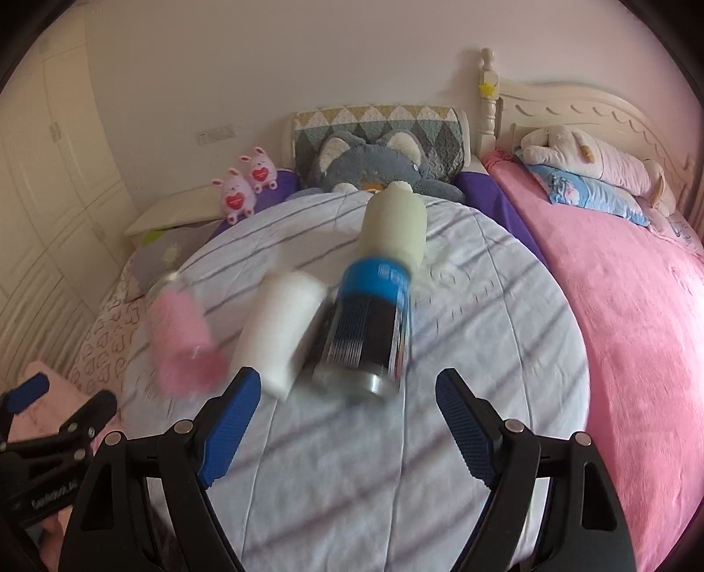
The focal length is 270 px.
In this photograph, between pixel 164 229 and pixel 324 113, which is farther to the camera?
pixel 164 229

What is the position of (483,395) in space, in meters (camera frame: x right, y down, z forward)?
(0.112, 0.077, 0.194)

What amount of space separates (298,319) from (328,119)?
3.249ft

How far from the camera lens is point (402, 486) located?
157 mm

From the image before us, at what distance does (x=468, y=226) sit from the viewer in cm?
35.4

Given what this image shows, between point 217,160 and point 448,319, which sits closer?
point 448,319

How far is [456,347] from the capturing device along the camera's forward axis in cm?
23.0

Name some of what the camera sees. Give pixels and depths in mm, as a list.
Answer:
- striped duvet (352, 462): 175 mm

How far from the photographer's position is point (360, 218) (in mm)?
393

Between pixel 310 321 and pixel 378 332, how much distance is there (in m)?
0.059

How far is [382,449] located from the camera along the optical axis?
0.179 m

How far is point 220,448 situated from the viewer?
7.2 centimetres

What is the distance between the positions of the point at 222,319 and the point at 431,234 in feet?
0.940

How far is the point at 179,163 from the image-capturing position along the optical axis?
1.224 meters

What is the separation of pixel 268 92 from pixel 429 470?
54.42 inches

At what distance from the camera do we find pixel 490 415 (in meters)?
0.076

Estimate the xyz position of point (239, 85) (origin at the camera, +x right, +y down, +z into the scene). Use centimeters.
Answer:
(-50.4, -101.5, 89.1)

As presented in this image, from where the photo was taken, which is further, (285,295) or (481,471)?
(285,295)
